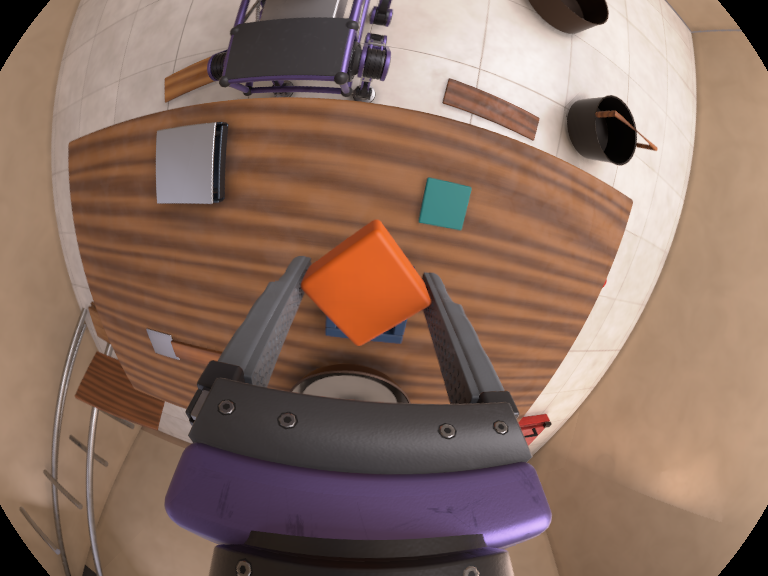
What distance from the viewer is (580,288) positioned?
1.503ft

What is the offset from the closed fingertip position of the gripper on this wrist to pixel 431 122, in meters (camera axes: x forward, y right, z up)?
(0.150, 0.078, 0.223)

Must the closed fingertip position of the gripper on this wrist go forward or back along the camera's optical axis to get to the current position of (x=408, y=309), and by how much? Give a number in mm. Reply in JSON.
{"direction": "back", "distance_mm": 31}

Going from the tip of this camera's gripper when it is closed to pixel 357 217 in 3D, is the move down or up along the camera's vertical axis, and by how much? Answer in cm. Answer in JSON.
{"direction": "up", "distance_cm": 9.6}

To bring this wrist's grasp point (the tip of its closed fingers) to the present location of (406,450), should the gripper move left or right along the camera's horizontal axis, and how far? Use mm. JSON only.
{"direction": "right", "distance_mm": 16}

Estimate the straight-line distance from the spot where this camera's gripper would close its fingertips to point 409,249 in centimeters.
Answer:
25.1

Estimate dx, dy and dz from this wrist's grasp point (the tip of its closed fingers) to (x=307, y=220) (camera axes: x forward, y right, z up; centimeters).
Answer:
(21.1, -10.3, 9.4)

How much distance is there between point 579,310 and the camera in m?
0.486

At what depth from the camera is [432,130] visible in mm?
323

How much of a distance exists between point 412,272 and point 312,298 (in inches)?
2.06

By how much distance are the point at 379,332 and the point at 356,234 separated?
2.11 inches

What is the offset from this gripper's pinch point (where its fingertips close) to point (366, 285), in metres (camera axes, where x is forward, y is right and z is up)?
(-0.038, 0.003, -0.006)

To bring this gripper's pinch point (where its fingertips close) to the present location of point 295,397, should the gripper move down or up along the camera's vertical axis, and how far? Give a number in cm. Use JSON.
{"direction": "down", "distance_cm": 3.4}

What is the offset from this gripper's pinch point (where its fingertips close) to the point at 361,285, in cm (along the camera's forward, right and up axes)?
(-3.9, 0.0, -0.6)

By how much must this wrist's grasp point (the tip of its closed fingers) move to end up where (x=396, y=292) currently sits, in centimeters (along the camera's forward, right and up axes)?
(-3.6, 1.8, -1.0)

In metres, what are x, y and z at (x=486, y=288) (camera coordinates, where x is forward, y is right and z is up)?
(0.447, 0.181, -0.001)

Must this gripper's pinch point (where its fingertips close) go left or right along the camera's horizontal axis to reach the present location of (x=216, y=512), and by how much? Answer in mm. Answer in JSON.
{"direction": "left", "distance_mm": 18}

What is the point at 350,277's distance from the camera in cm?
12.7

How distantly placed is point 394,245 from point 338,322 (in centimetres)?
5.0

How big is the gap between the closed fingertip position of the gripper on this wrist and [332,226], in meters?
0.242
